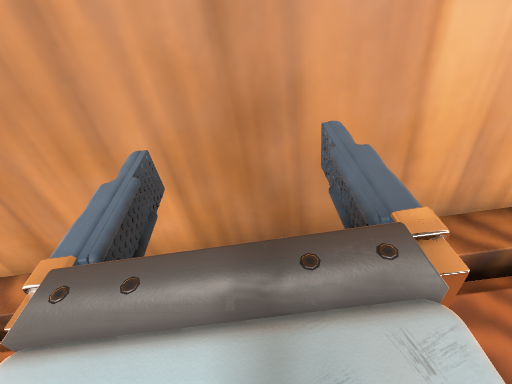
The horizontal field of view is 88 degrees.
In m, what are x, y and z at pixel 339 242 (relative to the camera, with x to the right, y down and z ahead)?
(0.020, 0.012, 0.065)

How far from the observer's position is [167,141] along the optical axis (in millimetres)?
210

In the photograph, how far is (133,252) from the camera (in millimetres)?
116

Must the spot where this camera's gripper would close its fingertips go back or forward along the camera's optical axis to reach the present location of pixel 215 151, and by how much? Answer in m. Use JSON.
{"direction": "forward", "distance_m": 0.066}

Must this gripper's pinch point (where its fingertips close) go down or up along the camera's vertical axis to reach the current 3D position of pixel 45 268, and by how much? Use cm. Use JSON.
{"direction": "down", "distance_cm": 4.4}

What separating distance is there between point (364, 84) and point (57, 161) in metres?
0.247

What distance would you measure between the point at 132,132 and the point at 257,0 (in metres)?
0.127

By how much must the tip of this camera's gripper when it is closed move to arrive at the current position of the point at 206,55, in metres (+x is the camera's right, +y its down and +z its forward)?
(-0.022, -0.070, 0.022)

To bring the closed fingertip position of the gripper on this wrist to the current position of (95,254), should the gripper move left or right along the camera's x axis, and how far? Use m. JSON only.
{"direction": "left", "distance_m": 0.043}

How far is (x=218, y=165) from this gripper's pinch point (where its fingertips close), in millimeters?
77

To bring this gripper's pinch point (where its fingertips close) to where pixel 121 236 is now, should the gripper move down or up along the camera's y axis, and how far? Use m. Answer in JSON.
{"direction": "down", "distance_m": 0.038}

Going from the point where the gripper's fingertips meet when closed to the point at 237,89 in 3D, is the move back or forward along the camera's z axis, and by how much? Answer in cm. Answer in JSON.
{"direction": "forward", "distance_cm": 3.7}

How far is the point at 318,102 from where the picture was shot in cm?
19.8

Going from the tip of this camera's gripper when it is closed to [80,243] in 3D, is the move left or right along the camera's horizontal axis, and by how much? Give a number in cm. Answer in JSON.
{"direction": "left", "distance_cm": 5.0}

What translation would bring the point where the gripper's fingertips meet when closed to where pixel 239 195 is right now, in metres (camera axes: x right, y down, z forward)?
(-0.005, 0.023, 0.095)

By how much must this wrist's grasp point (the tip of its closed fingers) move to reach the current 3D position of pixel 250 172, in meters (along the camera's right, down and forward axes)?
(0.006, 0.002, 0.080)

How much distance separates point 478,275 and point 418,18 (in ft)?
0.800

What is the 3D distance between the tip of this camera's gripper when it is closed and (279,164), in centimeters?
8.3

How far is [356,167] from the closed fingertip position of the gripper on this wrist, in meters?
0.069

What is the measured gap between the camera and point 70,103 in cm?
18.8
